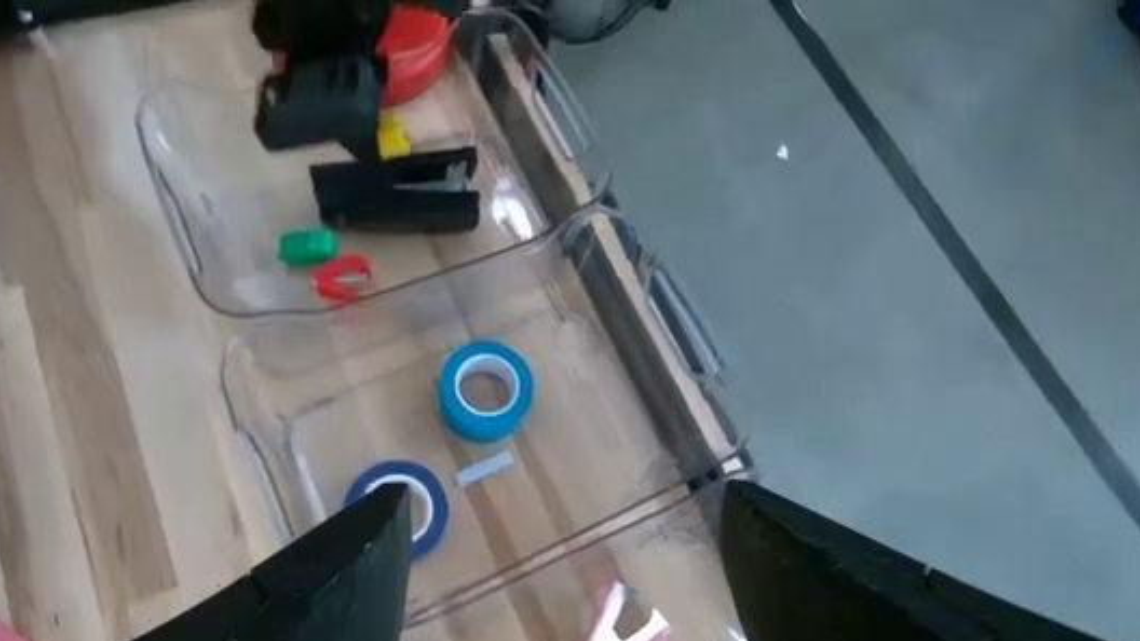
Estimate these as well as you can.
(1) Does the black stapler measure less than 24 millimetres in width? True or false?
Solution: False.
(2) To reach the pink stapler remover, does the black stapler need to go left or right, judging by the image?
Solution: Right.
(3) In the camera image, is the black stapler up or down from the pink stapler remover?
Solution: Up.
